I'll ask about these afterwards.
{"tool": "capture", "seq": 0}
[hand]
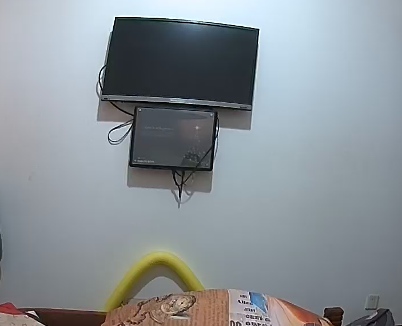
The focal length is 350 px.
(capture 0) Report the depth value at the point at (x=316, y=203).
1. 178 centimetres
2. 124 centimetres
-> 1
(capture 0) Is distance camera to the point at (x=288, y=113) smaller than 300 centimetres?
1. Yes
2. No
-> 1
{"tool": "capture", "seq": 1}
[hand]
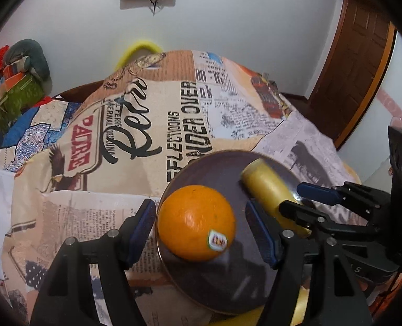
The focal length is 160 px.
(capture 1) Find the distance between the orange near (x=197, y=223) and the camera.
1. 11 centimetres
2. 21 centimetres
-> 1
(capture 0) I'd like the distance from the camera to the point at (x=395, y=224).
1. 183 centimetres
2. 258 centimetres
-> 1
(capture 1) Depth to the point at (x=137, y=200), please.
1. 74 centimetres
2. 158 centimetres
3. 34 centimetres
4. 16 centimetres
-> 4
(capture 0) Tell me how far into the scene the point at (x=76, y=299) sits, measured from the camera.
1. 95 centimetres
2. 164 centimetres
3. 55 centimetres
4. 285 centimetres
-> 2
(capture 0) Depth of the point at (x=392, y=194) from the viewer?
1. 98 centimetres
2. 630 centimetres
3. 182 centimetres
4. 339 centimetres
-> 3
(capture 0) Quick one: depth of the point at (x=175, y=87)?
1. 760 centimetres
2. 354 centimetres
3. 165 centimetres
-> 3
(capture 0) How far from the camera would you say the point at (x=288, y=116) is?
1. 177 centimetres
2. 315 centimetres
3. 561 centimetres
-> 1
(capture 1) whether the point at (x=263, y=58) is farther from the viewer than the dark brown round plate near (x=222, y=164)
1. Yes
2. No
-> 1
